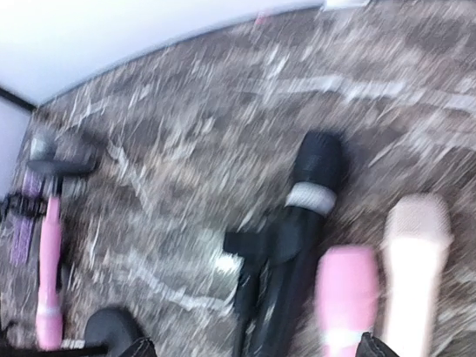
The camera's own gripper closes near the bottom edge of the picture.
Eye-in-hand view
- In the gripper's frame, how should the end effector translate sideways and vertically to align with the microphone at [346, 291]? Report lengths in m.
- right: 0.063 meters and down: 0.053 meters
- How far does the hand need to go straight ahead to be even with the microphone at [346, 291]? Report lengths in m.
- 0.090 meters
